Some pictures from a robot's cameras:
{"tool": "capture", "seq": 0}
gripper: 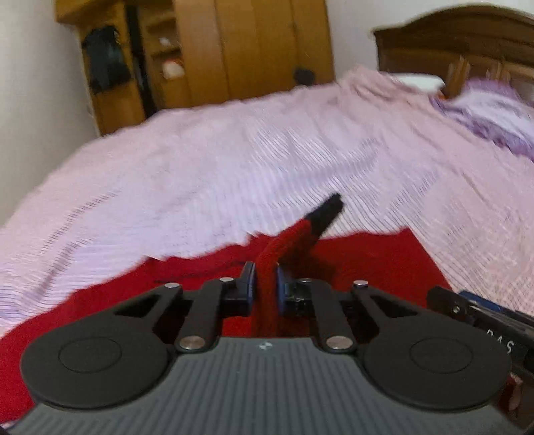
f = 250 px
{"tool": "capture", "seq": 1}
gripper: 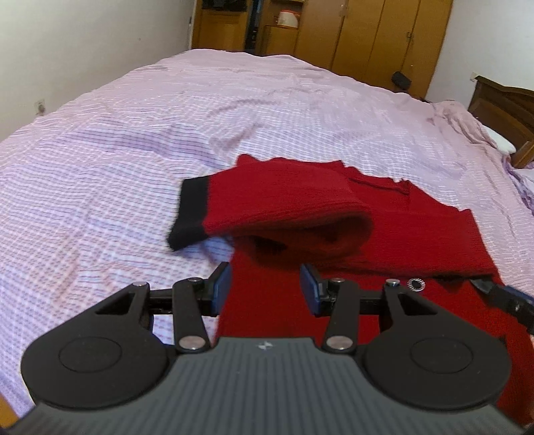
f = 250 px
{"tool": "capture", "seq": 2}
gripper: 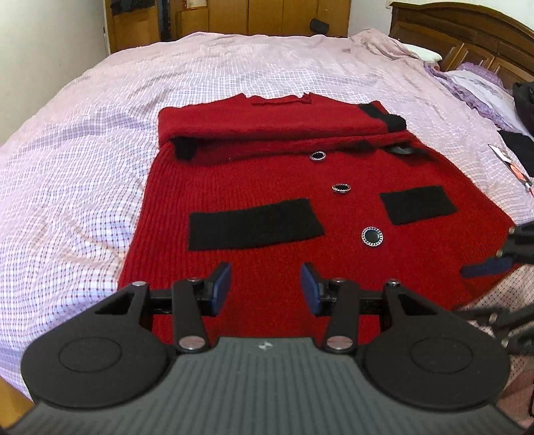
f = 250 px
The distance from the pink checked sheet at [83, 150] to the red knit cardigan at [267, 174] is 329 mm.
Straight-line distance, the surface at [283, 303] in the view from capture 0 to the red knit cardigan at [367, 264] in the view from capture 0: 170 mm.
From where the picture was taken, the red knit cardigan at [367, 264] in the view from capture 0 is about 240 mm away.
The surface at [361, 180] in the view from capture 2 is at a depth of 297 mm.
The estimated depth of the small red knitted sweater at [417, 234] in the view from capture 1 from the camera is 323 mm.
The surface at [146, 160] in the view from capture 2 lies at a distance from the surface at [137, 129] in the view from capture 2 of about 119 mm.
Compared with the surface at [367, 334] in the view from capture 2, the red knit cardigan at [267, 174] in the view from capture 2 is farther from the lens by 134 mm.
